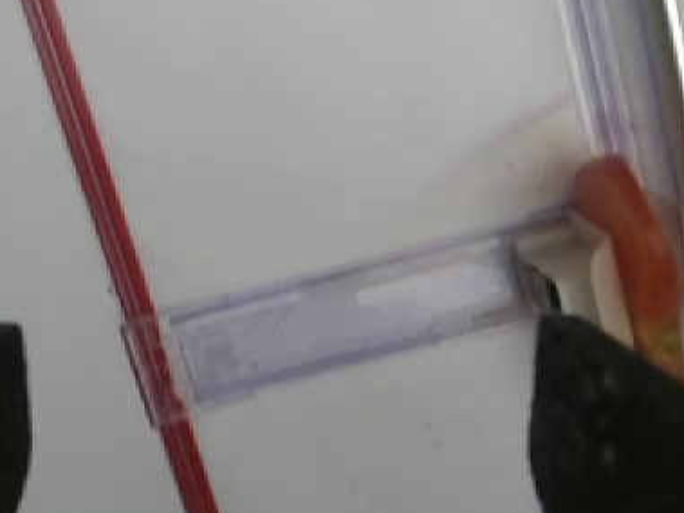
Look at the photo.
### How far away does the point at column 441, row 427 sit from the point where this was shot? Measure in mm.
319

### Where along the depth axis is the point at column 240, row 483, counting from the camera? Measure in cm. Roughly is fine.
32

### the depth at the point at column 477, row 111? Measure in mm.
289

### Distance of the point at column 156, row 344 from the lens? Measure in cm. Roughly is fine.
30

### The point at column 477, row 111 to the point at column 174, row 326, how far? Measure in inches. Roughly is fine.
5

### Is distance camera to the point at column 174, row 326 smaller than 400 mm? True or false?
true

